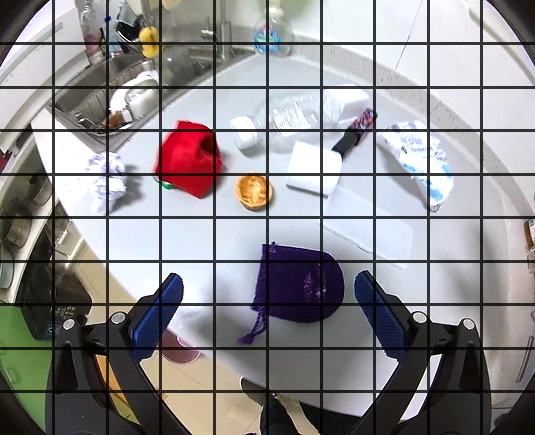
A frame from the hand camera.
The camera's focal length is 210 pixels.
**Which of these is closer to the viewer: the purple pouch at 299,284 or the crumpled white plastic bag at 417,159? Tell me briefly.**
The nearer one is the purple pouch.

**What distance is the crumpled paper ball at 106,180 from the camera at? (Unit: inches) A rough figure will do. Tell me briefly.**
Depth: 6 inches.

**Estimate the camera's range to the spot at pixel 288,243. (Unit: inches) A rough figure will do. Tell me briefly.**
The spot at pixel 288,243 sits about 7 inches away.

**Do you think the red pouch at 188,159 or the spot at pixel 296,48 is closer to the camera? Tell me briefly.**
The red pouch at 188,159 is in front.

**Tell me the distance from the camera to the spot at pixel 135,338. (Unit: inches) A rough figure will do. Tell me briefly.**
That's 2 inches.

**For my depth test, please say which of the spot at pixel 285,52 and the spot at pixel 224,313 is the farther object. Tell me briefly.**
the spot at pixel 285,52

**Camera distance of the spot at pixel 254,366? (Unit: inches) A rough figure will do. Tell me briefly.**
5 inches or so.

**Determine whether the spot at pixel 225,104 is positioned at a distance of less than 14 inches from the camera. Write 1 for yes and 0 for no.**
1

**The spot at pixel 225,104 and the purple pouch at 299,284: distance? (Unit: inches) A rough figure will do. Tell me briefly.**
Approximately 10 inches.

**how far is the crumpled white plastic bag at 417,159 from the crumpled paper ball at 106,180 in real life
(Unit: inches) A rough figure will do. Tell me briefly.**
Somewhere around 14 inches.

